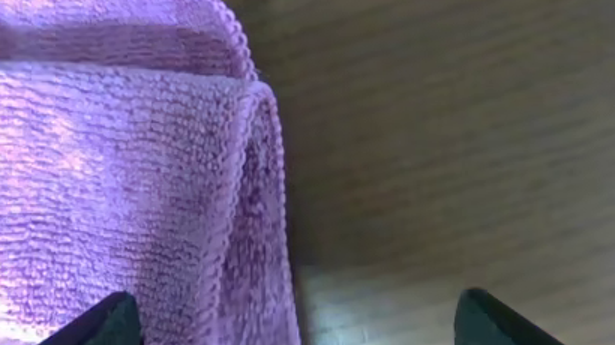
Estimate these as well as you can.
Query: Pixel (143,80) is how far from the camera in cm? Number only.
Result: 10.0
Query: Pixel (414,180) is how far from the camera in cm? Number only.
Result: 12.1
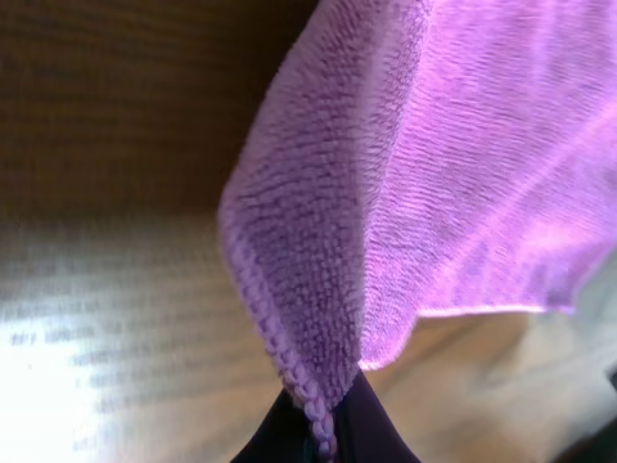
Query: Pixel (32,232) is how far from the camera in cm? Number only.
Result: 9.5
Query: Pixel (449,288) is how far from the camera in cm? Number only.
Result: 18.3
